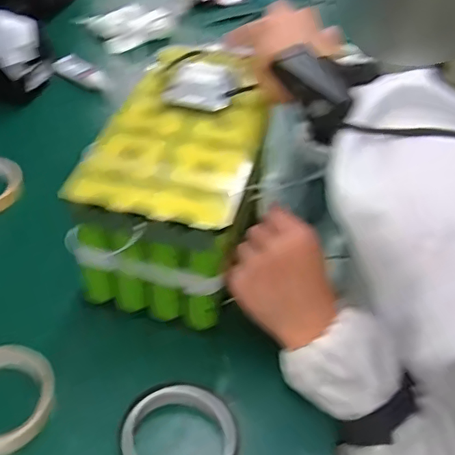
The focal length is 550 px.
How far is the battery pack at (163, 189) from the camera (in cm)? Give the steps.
Opposite edges: (167, 46), (167, 322)
Actual span ≈ 28.2 cm
Apparent span = 322 - 46 = 276 px
Depth = focal length * actual span / apparent span = 550 * 28.2 / 276 = 56.2 cm
